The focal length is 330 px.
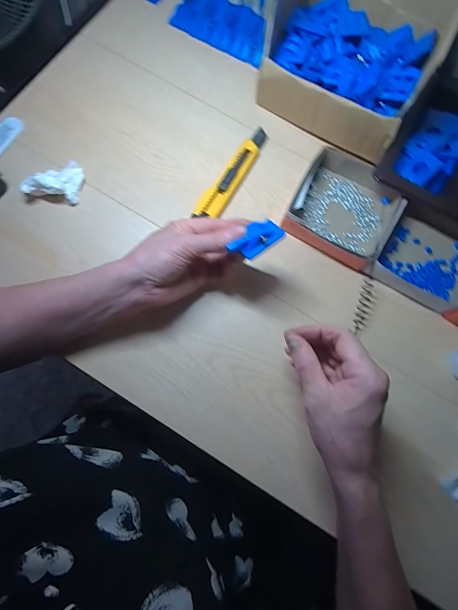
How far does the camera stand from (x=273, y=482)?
35.6 centimetres

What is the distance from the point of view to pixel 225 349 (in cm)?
38.9

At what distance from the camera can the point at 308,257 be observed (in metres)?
0.412

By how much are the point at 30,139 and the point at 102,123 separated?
96 mm

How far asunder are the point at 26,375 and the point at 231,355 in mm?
938

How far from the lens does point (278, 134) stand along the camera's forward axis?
0.461 meters

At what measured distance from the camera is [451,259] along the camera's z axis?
16.81 inches

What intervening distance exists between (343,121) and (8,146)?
433 millimetres

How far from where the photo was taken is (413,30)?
41.8 centimetres

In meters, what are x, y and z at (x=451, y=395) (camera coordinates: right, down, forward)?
(0.265, 0.107, 0.390)

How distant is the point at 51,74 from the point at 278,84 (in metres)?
0.316

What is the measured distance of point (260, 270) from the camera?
414 mm

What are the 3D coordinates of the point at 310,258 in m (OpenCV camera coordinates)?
(0.103, -0.058, 0.412)

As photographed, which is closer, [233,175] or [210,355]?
[210,355]

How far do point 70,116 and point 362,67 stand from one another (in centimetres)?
39.2

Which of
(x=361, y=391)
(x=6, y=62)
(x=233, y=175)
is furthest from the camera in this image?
(x=6, y=62)

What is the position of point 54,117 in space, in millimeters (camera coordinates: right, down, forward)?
(-235, -253, 441)

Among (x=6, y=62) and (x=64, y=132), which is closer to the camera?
(x=64, y=132)

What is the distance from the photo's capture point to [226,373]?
38.1cm

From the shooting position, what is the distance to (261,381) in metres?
0.381

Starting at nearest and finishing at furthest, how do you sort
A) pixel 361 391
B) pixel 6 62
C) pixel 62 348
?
1. pixel 361 391
2. pixel 62 348
3. pixel 6 62

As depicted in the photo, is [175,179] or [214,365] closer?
[214,365]

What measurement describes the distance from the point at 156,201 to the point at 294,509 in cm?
39.4
